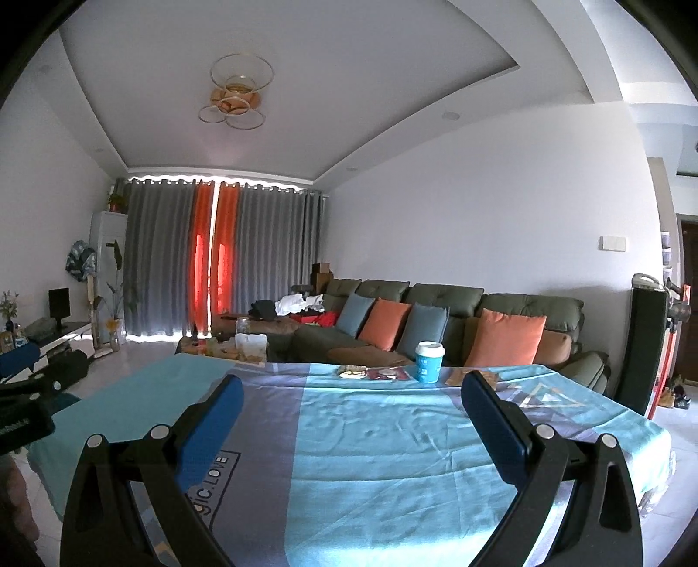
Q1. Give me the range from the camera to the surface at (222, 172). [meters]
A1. 3.238 meters

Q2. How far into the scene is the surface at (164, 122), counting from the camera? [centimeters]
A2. 175.6 centimeters

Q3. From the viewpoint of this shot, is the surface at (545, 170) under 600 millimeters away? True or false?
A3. false

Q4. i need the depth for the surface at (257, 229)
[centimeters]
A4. 377.2 centimeters

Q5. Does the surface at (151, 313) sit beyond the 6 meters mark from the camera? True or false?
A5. false

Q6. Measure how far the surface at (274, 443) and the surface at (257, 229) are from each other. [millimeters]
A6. 3949 millimeters

